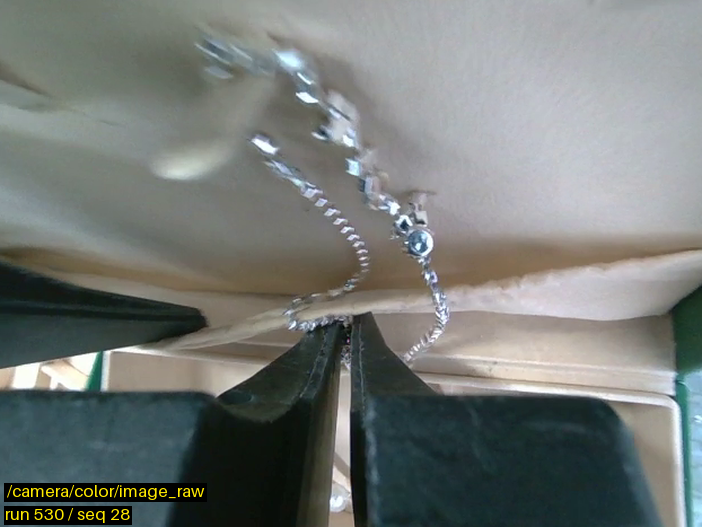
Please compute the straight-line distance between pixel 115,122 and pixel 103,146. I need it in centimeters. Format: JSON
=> {"estimate_cm": 1.0}
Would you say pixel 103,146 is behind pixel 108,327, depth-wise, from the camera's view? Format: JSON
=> {"estimate": false}
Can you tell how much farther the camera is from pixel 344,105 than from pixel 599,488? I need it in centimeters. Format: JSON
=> {"estimate_cm": 3.2}
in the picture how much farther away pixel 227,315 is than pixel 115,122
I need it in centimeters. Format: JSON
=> {"estimate_cm": 9.6}
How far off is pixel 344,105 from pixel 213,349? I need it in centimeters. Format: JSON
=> {"estimate_cm": 14.7}
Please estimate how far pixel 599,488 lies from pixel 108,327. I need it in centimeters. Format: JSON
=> {"estimate_cm": 13.0}
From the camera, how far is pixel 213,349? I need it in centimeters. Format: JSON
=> {"estimate_cm": 18.4}
